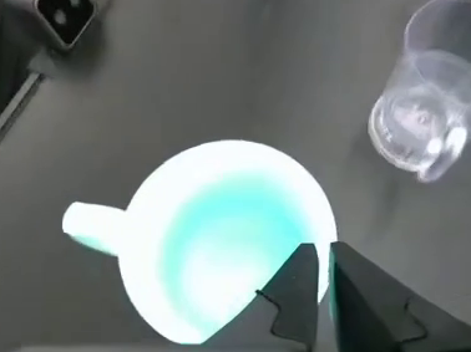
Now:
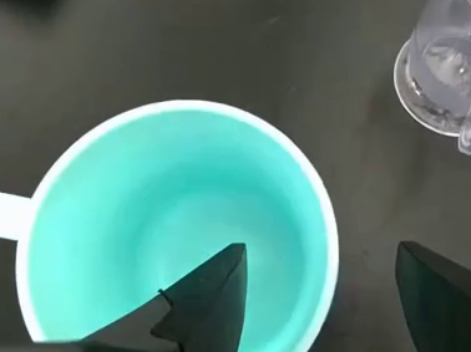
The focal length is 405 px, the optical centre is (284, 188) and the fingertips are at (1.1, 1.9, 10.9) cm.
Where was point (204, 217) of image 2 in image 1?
[232, 232]
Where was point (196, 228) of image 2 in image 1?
[225, 242]
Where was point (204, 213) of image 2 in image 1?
[232, 229]
